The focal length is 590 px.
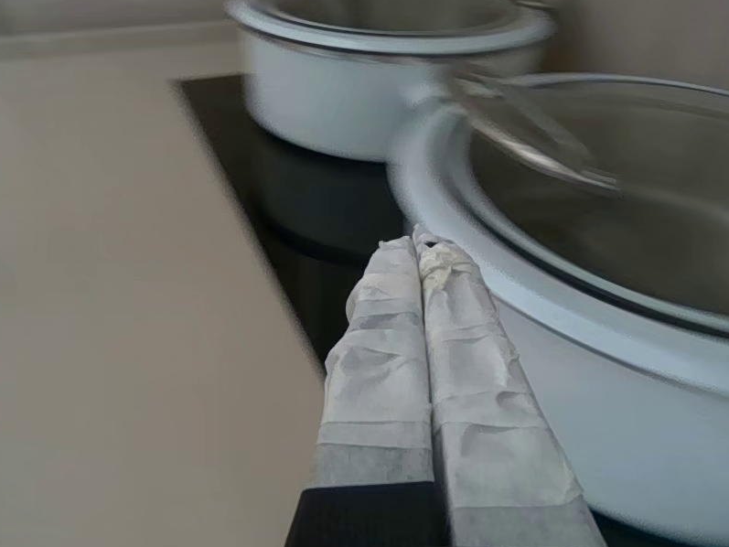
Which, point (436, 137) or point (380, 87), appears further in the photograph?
point (380, 87)

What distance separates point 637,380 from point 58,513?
0.920ft

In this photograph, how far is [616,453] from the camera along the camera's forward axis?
0.26 metres

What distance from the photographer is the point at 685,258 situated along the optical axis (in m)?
0.45

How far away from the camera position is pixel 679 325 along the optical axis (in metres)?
0.23

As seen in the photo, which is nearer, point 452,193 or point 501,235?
point 501,235

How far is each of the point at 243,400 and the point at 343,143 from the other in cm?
32.5

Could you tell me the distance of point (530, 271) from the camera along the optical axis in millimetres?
260

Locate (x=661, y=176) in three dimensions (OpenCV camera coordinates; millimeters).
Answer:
(244, -79, 479)

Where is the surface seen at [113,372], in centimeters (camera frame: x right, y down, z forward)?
(-15.8, 6.3, 37.1)

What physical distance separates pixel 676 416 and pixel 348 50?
0.42 metres

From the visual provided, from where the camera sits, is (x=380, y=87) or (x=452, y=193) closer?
(x=452, y=193)

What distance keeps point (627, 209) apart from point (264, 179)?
332 mm

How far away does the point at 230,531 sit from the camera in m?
0.28

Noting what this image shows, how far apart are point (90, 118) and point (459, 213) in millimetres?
574

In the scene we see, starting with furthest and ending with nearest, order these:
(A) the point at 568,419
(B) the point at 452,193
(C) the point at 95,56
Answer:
(C) the point at 95,56, (B) the point at 452,193, (A) the point at 568,419

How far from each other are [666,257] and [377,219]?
0.23 metres

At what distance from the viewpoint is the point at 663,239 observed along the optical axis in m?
0.46

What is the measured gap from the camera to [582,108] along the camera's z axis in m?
0.46

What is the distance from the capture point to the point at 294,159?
61.6cm

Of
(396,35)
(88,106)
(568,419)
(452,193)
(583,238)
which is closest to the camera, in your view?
(568,419)

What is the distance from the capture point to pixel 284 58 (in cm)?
57.6

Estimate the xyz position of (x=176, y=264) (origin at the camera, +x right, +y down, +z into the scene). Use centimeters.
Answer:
(-14.9, -0.7, 46.7)
